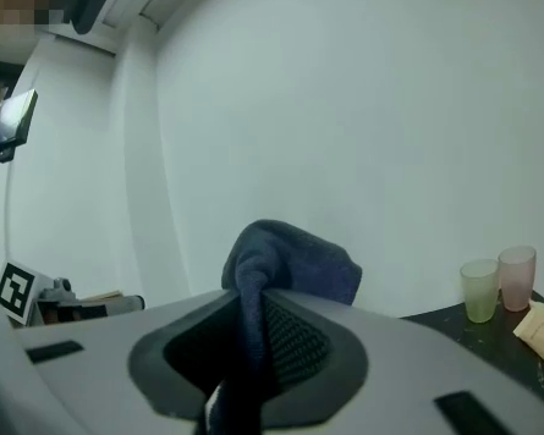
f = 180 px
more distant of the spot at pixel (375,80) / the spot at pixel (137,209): the spot at pixel (137,209)
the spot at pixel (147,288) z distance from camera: 0.590 m
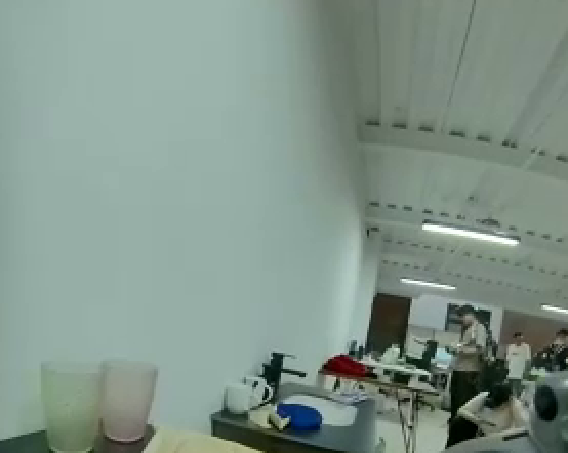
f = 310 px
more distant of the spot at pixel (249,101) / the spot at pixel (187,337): the spot at pixel (249,101)
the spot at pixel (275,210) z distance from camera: 1.132 m
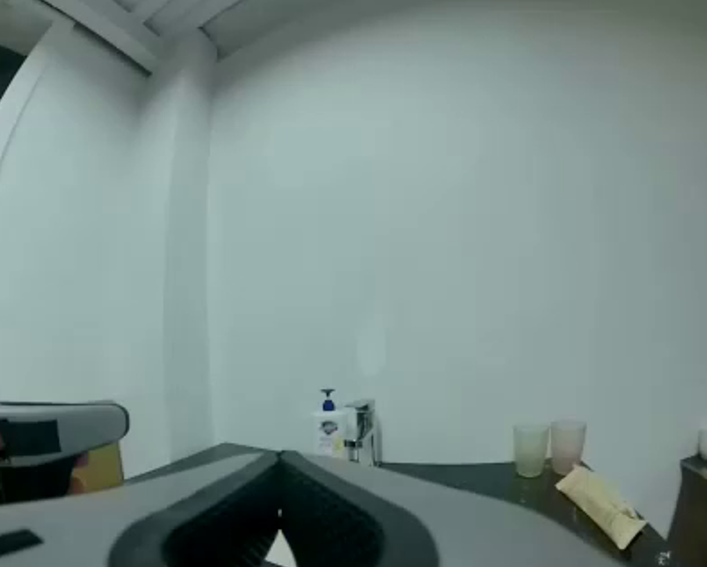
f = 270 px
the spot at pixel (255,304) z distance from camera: 0.831 m
